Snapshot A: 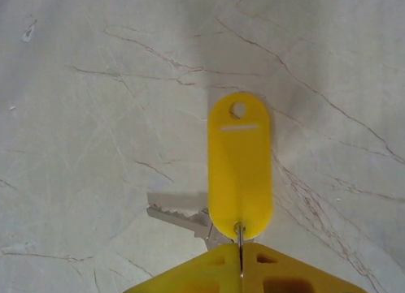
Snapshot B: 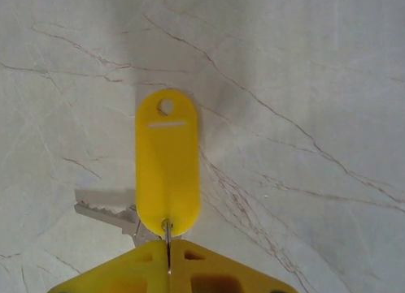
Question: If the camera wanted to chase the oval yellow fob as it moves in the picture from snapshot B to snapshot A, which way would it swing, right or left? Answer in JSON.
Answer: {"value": "right"}

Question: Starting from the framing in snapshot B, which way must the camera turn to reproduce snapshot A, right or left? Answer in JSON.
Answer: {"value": "left"}

